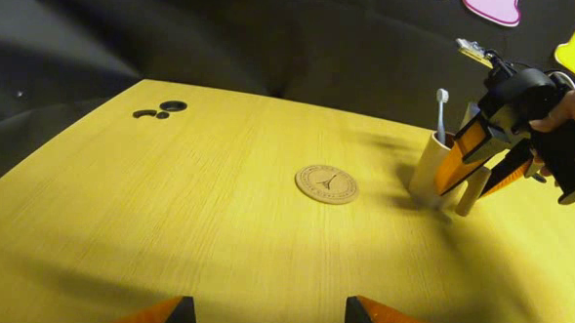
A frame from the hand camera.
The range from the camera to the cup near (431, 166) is 0.419 m.
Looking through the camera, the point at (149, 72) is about 0.633 m away.
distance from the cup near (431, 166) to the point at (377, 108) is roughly 0.275 m
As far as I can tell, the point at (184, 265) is 0.269 m from the camera.
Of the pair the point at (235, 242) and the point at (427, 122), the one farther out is the point at (427, 122).
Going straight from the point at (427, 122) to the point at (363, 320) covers 0.636 m.
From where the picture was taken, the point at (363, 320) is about 0.122 m away.
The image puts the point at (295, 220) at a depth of 0.357 m.
